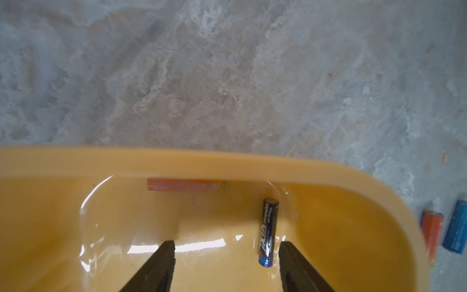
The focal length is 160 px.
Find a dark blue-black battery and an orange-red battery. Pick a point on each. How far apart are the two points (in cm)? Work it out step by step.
Dark blue-black battery: pixel (270, 204), depth ≈ 10.7 cm
Orange-red battery: pixel (164, 185), depth ≈ 9.5 cm
Gap across the image ≈ 6.6 cm
Depth gap = 10.7 - 9.5 = 1.2 cm
Straight-line distance = √(gap across the image² + depth gap²) = √(6.6² + 1.2²) = 6.7 cm
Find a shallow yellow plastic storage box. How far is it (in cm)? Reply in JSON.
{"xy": [86, 223], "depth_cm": 9.9}
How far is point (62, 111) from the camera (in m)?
0.093
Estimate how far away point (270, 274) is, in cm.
12.5
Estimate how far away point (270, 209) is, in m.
0.107
